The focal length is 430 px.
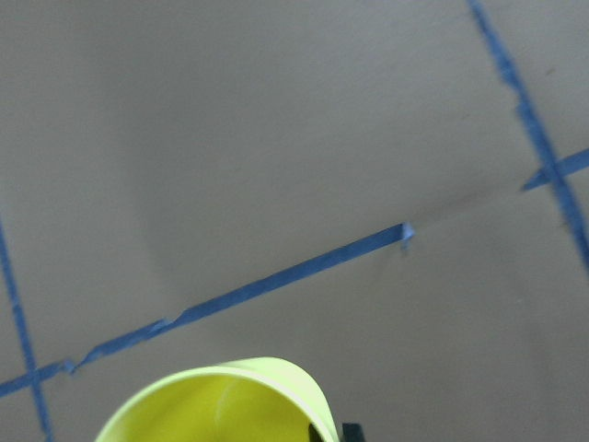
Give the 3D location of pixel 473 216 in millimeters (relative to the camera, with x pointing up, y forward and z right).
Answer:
(2, 266, 111)

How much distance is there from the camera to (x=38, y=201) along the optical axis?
1.139 ft

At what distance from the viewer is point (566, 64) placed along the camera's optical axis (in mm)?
259

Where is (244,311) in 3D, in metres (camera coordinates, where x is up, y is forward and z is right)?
(-0.065, 0.298, -0.036)

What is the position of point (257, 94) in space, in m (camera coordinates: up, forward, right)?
(0.091, 0.308, -0.028)

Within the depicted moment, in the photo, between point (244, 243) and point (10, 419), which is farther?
point (10, 419)

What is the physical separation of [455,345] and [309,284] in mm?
99

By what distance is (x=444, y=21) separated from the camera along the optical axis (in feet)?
0.916

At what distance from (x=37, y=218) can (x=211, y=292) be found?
0.539 ft

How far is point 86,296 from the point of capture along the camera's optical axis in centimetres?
33.0

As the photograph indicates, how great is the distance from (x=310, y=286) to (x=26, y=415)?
0.829ft

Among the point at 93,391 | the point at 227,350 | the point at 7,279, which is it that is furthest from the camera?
the point at 7,279

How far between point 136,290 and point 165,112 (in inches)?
5.37

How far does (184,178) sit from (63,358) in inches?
6.70

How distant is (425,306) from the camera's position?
0.269 meters

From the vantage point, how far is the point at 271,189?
0.300 m

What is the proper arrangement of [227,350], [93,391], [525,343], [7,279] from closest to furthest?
[525,343] < [227,350] < [93,391] < [7,279]

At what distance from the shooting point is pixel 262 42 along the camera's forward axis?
31.0 cm

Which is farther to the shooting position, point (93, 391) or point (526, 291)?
point (93, 391)

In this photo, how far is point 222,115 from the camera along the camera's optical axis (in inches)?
12.34

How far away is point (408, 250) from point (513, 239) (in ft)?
0.207

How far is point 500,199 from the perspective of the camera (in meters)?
0.263

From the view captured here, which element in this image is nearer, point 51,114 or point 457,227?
point 457,227
